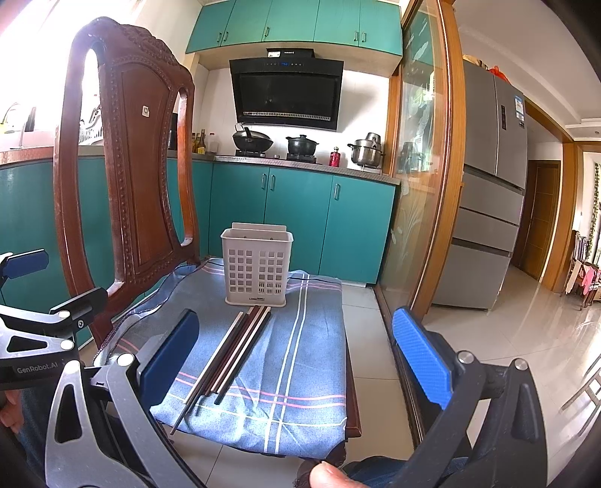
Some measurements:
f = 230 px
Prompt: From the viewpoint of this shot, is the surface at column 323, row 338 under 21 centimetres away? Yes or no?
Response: No.

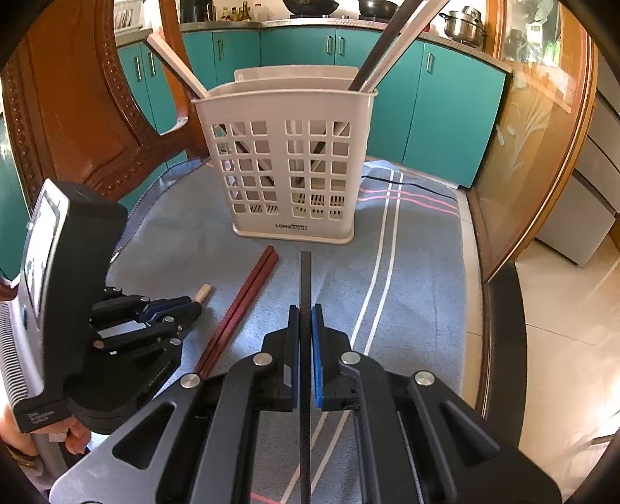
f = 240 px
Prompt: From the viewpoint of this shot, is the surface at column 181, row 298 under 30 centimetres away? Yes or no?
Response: Yes.

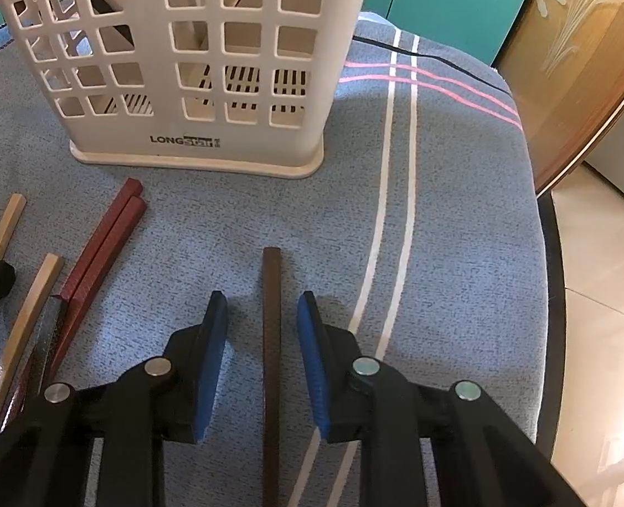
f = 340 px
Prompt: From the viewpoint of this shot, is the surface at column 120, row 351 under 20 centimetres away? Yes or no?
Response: Yes.

